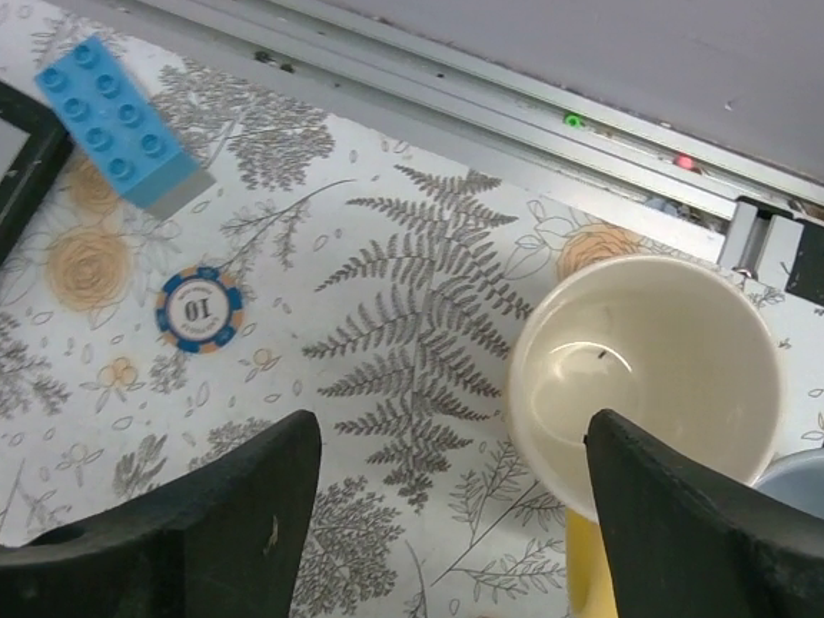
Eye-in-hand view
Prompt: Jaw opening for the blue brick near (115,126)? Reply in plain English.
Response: Just about 0.032 m.

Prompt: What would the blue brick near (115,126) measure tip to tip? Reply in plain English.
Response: I make the blue brick near (115,126) about 0.068 m.

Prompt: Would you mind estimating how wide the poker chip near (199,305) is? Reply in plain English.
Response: That'd be about 0.040 m.

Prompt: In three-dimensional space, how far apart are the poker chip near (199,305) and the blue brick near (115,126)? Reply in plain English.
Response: Looks like 0.081 m.

